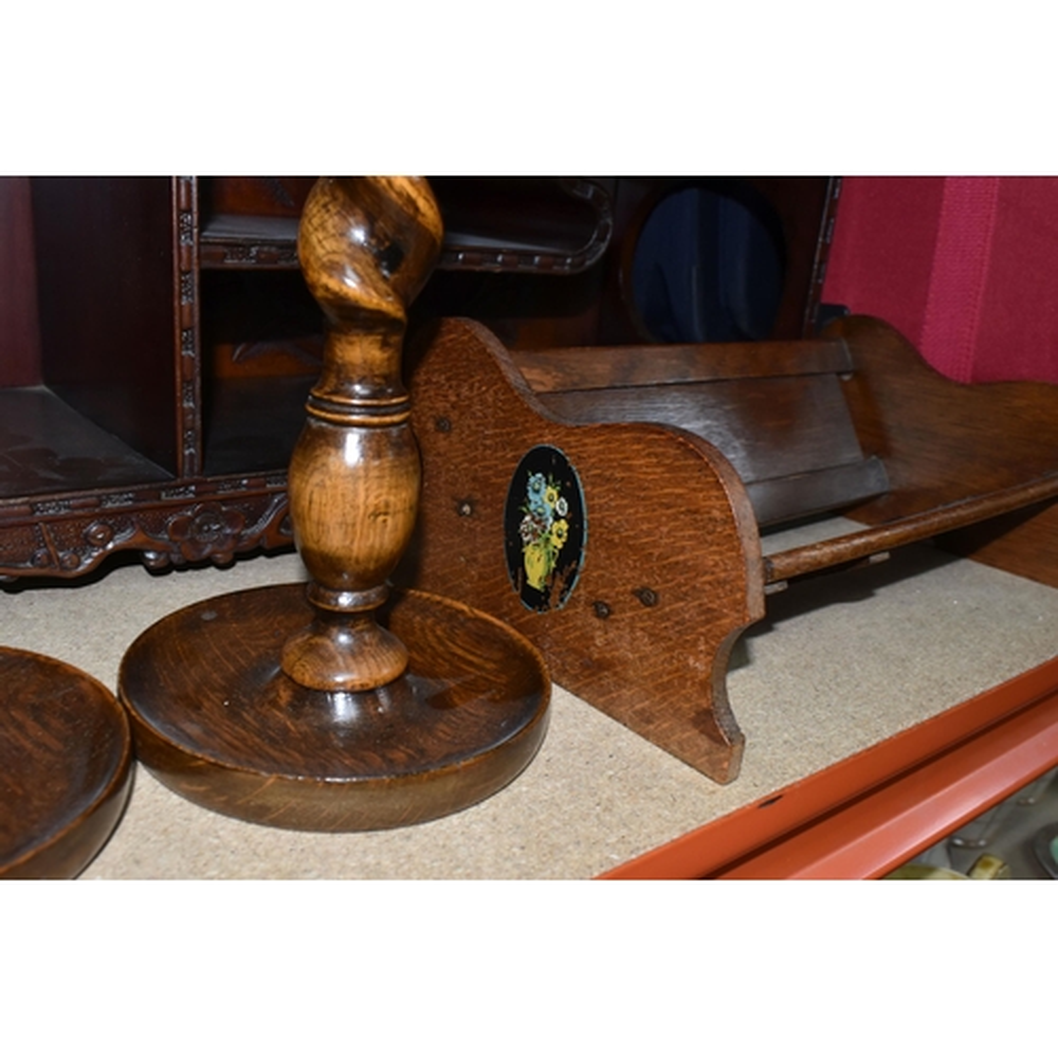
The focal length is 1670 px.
1. What's the depth of the turned wood candlestick at (x=341, y=635) in this frame?
(A) 1129 millimeters
(B) 538 millimeters
B
2. For this image, determine the depth of pixel (x=910, y=623).
(A) 1509 millimeters
(B) 696 millimeters
B
3. how about pixel (x=519, y=614), is it farther than 500 millimeters from the camera
(A) Yes
(B) No
A
4. Depth to pixel (x=906, y=773), please.
(A) 610 millimeters
(B) 876 millimeters
(C) 1808 millimeters
(D) 1259 millimeters
A
5. Please compute the straight-line distance between the turned wood candlestick at (x=341, y=635) and pixel (x=293, y=773).
(A) 118 millimeters
(B) 14 millimeters
(C) 58 millimeters
(D) 28 millimeters
C
